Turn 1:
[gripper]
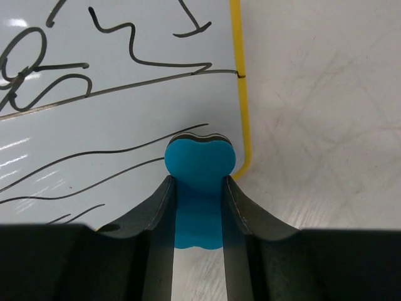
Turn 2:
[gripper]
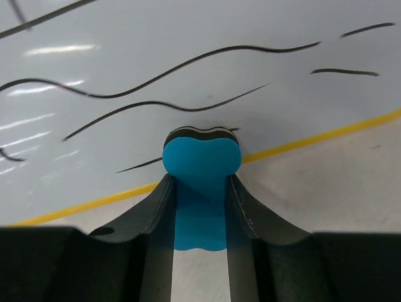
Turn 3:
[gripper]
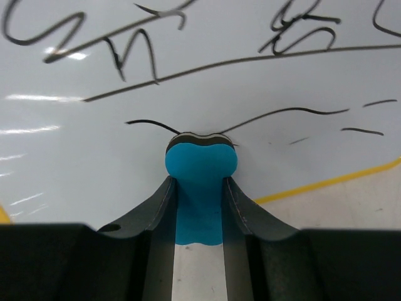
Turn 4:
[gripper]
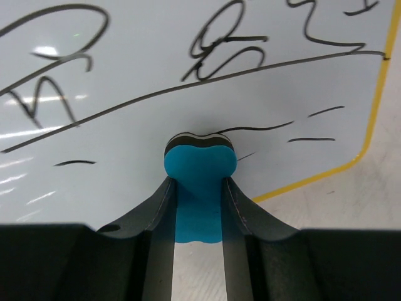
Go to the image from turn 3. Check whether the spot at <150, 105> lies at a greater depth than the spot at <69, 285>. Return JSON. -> {"result": true}
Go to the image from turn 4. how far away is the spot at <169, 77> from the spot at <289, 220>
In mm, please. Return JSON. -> {"result_mm": 156}
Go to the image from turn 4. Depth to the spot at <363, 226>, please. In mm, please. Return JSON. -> {"result_mm": 199}
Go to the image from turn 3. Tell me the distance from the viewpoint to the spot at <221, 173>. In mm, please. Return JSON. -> {"result_mm": 135}
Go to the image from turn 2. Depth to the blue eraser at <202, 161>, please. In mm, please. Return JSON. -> {"result_mm": 147}
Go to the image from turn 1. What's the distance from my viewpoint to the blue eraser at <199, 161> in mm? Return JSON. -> {"result_mm": 140}
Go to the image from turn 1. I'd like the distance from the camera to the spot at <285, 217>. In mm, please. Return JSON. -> {"result_mm": 200}
